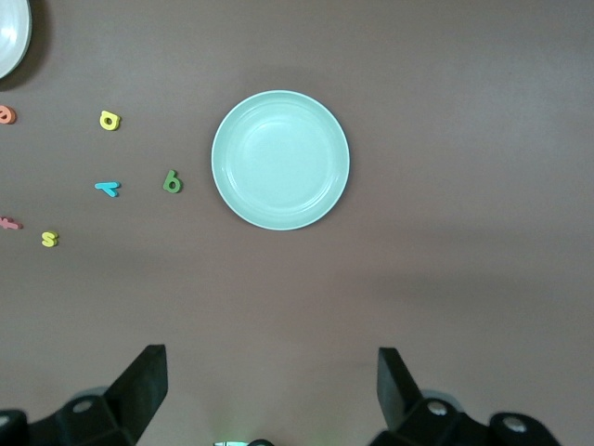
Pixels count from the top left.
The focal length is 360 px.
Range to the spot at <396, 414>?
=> 0.120 m
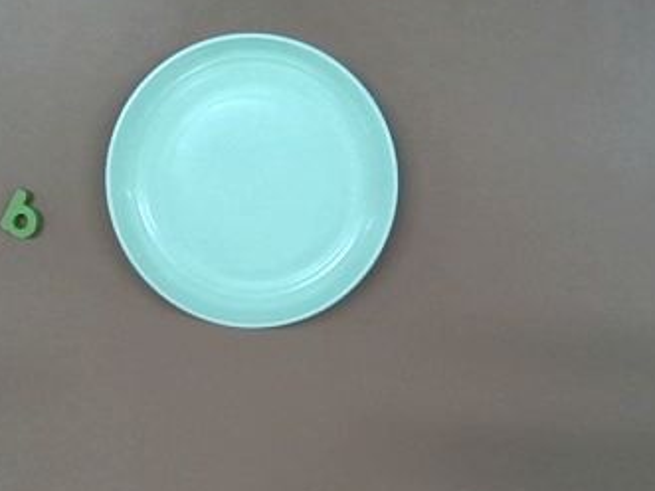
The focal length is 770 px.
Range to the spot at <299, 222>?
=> 0.547 m
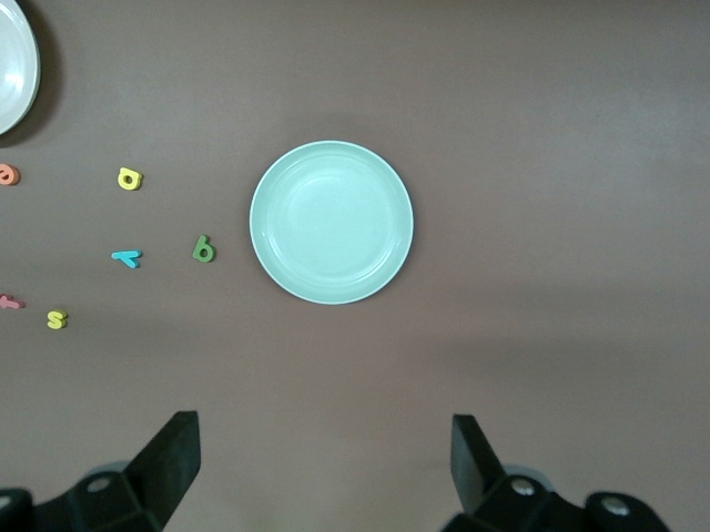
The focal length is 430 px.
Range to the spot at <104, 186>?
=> 0.542 m
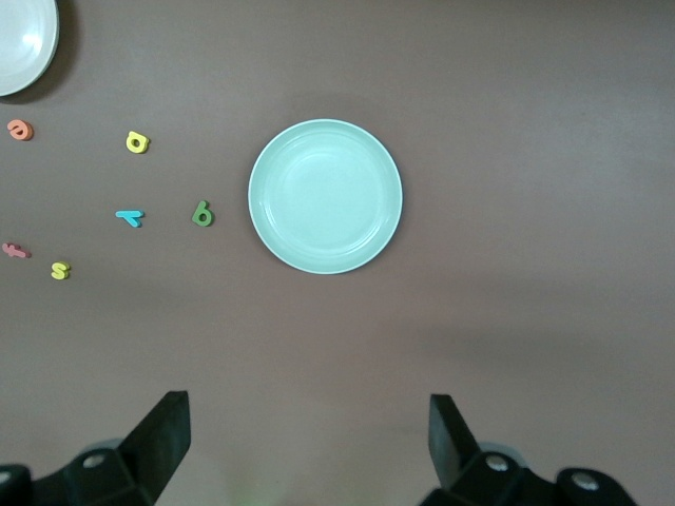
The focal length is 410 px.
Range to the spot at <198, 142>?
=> 0.540 m
